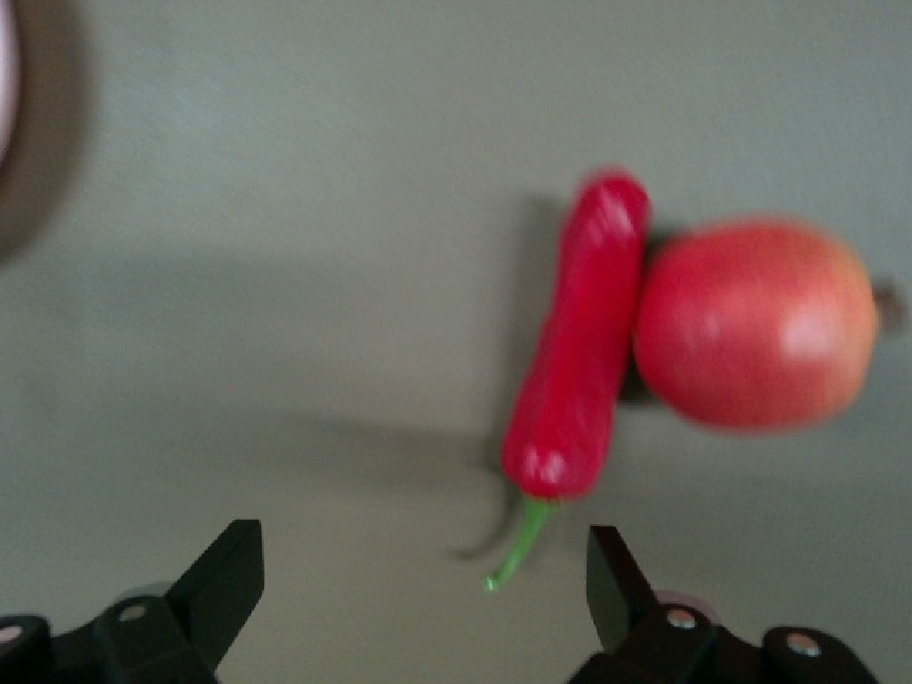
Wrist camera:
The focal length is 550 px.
Which side is the glossy red chili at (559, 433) on compared to the red fruit at (755, 331) in the image, right or left?
Answer:
Left
Should the gripper go up or down in the frame to retreat from the glossy red chili?
Answer:
Down
Looking at the photo, should the gripper move up or down to increase its distance from the red fruit at (755, 331)?
Answer:
Down
